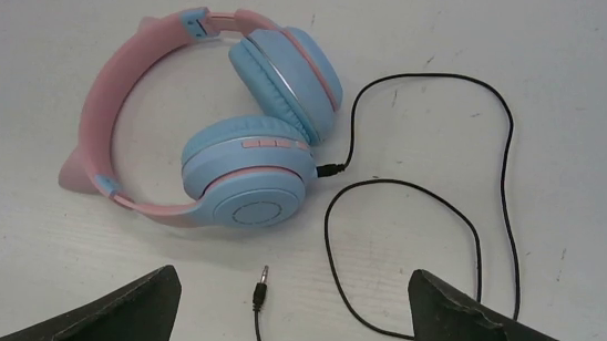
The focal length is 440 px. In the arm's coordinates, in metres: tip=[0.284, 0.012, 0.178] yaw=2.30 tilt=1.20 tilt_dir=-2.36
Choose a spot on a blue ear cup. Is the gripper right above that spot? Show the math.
Blue ear cup: pixel (248, 169)
Going straight down, the gripper lands at: (330, 324)
Error right in the image ~ -0.044 m
Error up in the image ~ 0.085 m
Image right, in the arm's axes = (cos(yaw), sin(yaw)) = (cos(2.30), sin(2.30)) = (-0.666, 0.746)
Image up, in the arm's axes = (-sin(yaw), cos(yaw)) = (-0.746, -0.666)
Move = error right * image right + error up * image up = -0.044 * (-0.666, 0.746) + 0.085 * (-0.746, -0.666) = (-0.034, -0.089) m
New position = tip + move = (0.284, 0.012) + (-0.034, -0.089) = (0.250, -0.077) m
Length of the move = sqrt((-0.034)**2 + (-0.089)**2) = 0.095 m
Lined up (within 0.02 m)? 0.095 >= 0.02, so no
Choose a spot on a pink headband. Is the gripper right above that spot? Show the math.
Pink headband: pixel (88, 172)
Going straight down, the gripper lands at: (330, 324)
Error right in the image ~ -0.181 m
Error up in the image ~ 0.111 m
Image right, in the arm's axes = (cos(yaw), sin(yaw)) = (cos(2.30), sin(2.30)) = (-0.666, 0.746)
Image up, in the arm's axes = (-sin(yaw), cos(yaw)) = (-0.746, -0.666)
Move = error right * image right + error up * image up = -0.181 * (-0.666, 0.746) + 0.111 * (-0.746, -0.666) = (0.038, -0.209) m
New position = tip + move = (0.284, 0.012) + (0.038, -0.209) = (0.322, -0.197) m
Length of the move = sqrt(0.038**2 + (-0.209)**2) = 0.212 m
Lined up (within 0.02 m)? 0.212 >= 0.02, so no
